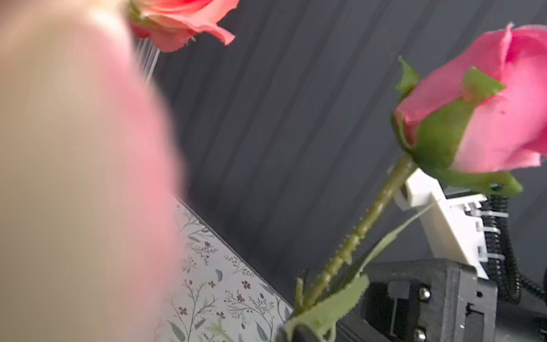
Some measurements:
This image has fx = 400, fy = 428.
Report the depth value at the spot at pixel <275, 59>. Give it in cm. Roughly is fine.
72 cm.
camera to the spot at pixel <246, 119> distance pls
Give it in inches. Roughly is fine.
Roughly 30 in.
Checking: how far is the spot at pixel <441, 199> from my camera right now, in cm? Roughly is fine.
Estimated at 33 cm.
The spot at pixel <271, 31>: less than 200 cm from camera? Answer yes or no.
yes
